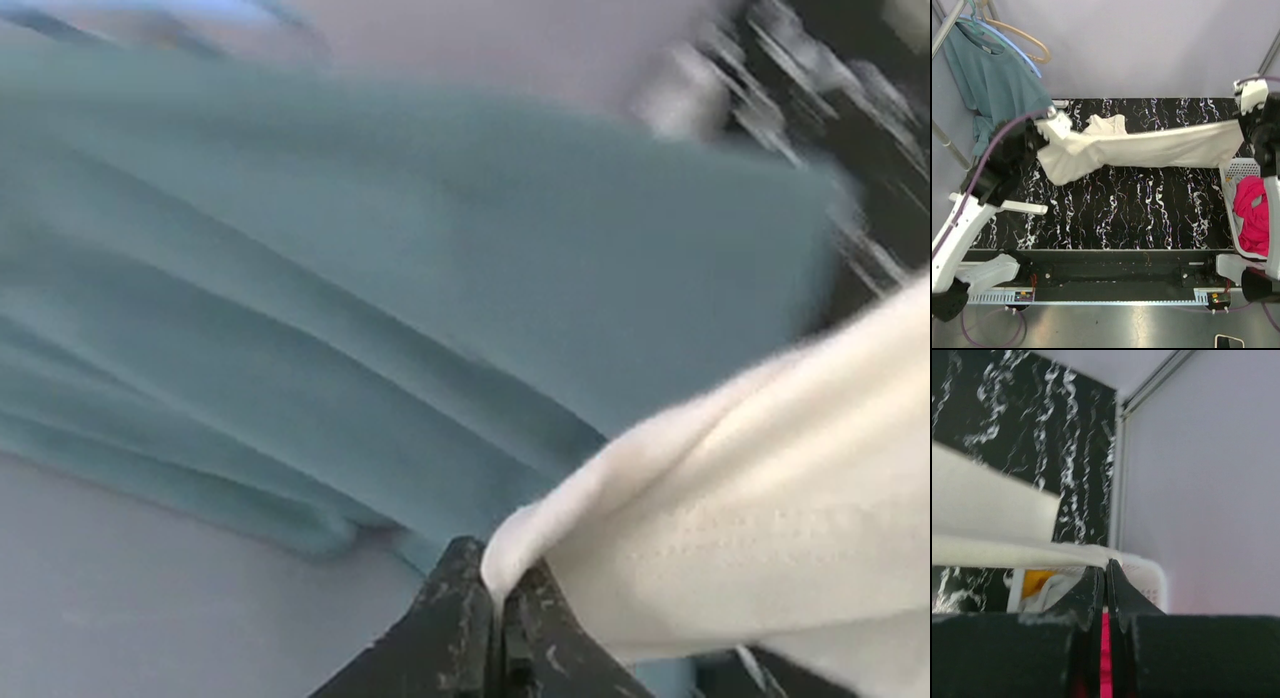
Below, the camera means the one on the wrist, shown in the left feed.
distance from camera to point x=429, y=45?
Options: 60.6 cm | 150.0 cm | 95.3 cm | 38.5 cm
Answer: 60.6 cm
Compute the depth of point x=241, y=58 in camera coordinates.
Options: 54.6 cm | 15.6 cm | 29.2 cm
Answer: 29.2 cm
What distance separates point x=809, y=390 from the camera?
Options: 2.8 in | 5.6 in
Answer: 5.6 in
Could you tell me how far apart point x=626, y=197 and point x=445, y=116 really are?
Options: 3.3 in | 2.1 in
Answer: 3.3 in
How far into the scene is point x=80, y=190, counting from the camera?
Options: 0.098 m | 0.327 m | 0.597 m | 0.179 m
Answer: 0.327 m
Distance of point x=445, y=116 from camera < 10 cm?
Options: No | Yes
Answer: No
